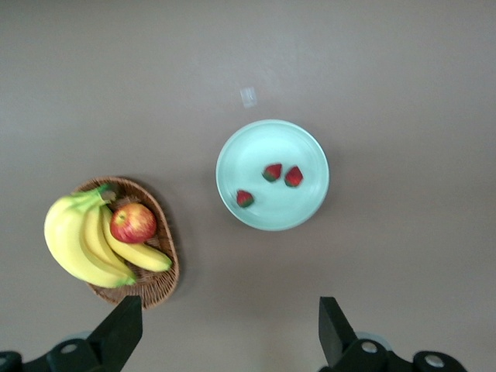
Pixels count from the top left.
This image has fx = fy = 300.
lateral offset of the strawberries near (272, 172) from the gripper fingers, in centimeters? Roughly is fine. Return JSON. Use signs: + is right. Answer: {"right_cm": 5}
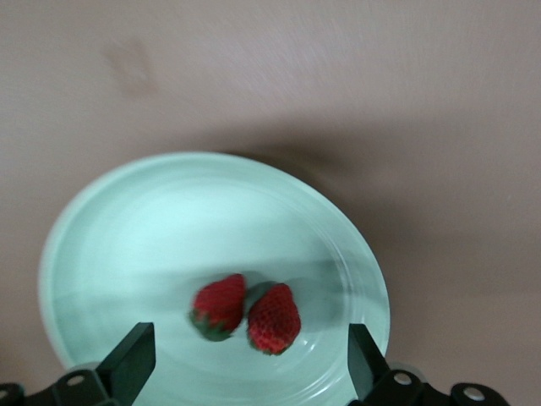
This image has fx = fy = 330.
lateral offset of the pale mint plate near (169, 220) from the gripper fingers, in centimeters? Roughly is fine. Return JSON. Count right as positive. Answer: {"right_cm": -5}
